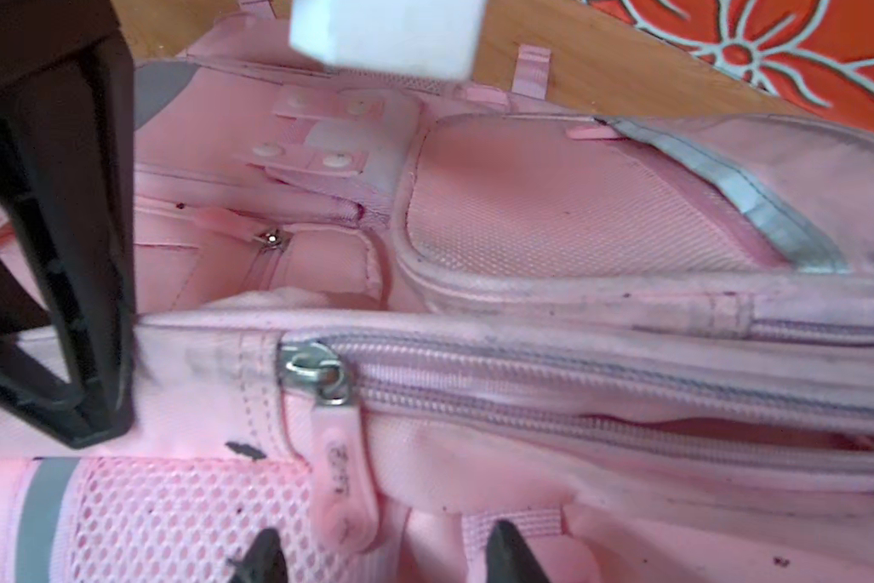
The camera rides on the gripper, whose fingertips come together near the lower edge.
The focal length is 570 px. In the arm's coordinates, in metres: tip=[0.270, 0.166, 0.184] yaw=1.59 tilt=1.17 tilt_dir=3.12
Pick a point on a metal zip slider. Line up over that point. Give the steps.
Metal zip slider: at (345, 517)
Where the gripper would land: (370, 579)
Gap right in the picture: about -0.005 m
Gap up in the picture: about 0.008 m
Picture right, in the arm's axes = (cos(yaw), sin(yaw)) = (cos(1.59), sin(1.59)) = (-0.019, 1.000)
Picture up, in the arm's axes = (-sin(yaw), cos(yaw)) = (-1.000, -0.019)
Move = gap right * picture right + gap up * picture up = -0.005 * (-0.019, 1.000) + 0.008 * (-1.000, -0.019) = (-0.008, -0.005) m
Target = tip + move = (0.270, 0.166) + (-0.008, -0.005) = (0.262, 0.161) m
Length of the move = sqrt((-0.008)^2 + (-0.005)^2) = 0.009 m
Lined up to begin with (within 0.02 m)? 0.009 < 0.02, so yes
